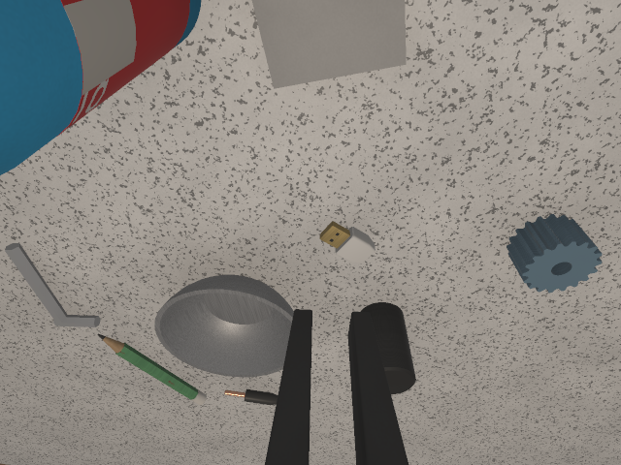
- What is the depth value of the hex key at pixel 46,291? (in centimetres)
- Around 24.0 cm.
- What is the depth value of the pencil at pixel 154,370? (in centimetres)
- Around 29.4 cm.
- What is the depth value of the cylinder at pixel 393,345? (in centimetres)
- Around 21.5 cm.
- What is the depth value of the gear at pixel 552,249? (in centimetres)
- Around 17.9 cm.
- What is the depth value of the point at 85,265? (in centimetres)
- Around 23.0 cm.
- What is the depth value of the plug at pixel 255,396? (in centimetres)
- Around 31.6 cm.
